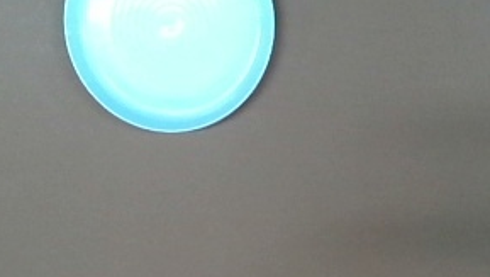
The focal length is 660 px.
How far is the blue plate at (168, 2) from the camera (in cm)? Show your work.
Actual size ≈ 18.2 cm
Edge pixels: (65, 22), (273, 22)
Apparent size = 273 − 65 = 208 px
Distance from the camera = focal length × actual size ÷ apparent size = 660 × 18.2 ÷ 208 = 57.8 cm
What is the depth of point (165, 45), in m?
0.583
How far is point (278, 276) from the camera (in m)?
0.641
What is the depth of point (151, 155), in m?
0.617
